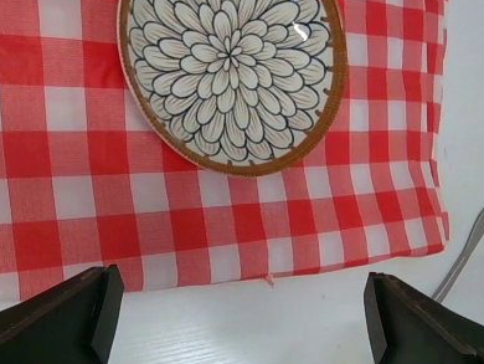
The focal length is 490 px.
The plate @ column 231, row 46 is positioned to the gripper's left.
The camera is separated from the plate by 40.7 centimetres.
